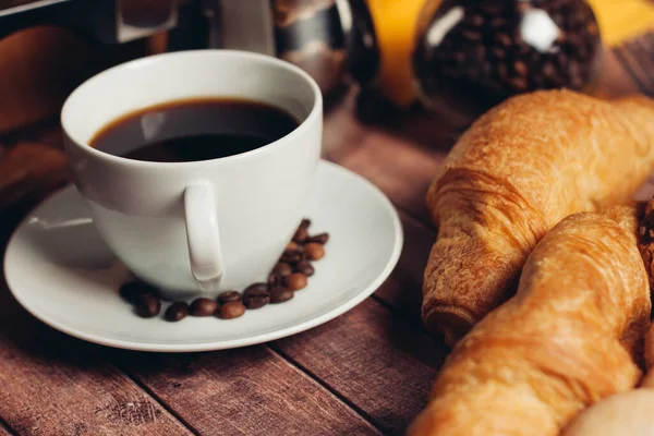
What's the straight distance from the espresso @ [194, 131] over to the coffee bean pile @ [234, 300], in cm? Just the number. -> 7.1
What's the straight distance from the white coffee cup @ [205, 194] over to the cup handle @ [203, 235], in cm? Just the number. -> 1.5
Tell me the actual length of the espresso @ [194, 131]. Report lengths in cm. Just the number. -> 8.0
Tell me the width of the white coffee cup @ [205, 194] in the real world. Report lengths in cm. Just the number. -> 9.1
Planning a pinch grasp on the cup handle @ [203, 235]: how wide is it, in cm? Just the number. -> 1.1
